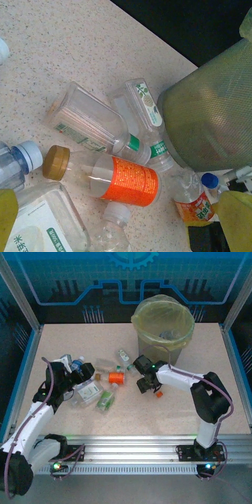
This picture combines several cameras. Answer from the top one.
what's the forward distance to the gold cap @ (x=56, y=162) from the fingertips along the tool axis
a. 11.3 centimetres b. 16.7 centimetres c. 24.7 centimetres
a
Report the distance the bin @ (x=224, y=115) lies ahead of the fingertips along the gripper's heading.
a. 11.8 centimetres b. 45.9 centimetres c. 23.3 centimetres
c
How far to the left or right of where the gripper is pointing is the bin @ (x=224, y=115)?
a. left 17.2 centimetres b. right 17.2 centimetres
b
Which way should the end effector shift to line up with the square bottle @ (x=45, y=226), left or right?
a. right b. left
b
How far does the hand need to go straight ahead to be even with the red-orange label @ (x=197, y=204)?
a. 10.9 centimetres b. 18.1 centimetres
b
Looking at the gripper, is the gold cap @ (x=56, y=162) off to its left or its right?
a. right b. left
b
